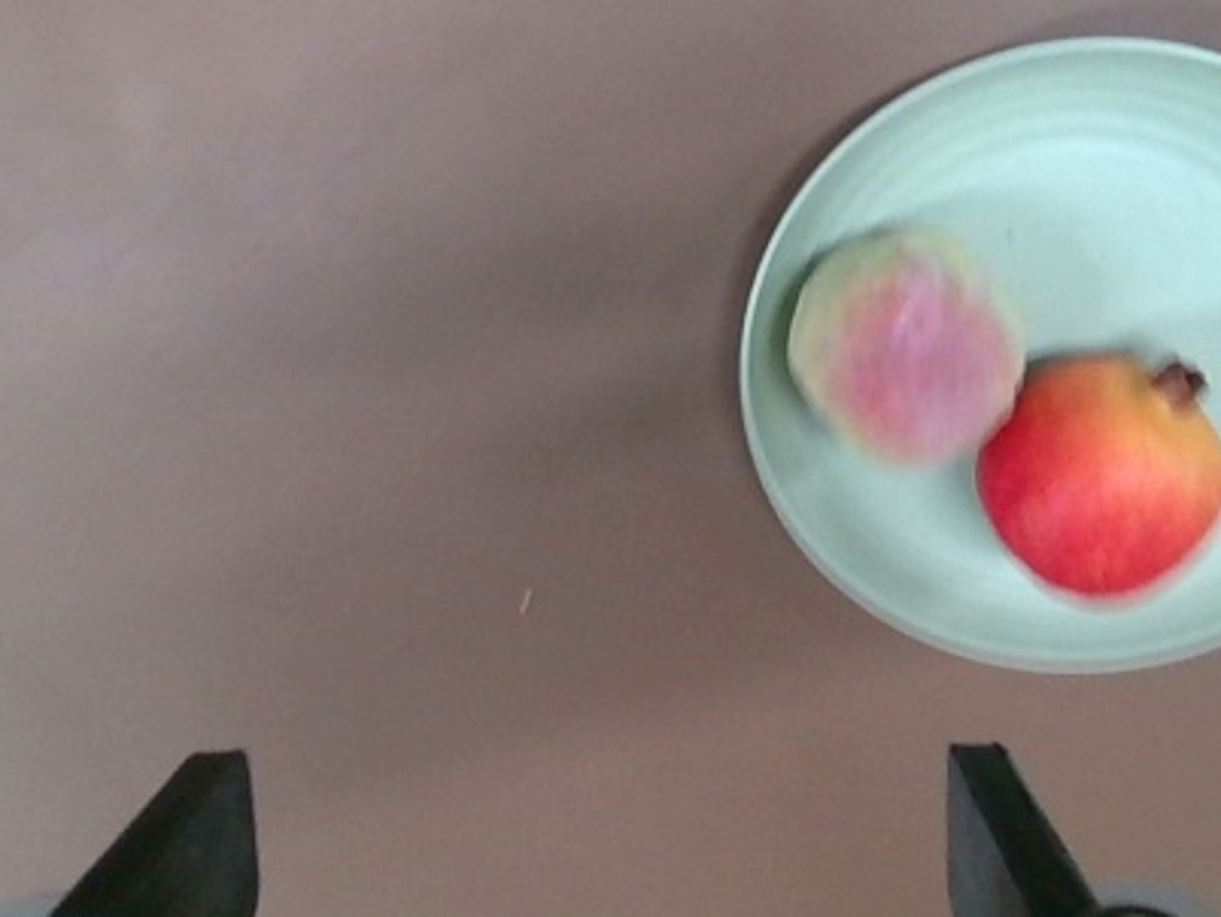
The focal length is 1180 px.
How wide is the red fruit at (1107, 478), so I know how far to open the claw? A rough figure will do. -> Approximately 77 mm.
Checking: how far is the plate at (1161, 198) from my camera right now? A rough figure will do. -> About 398 mm from the camera.
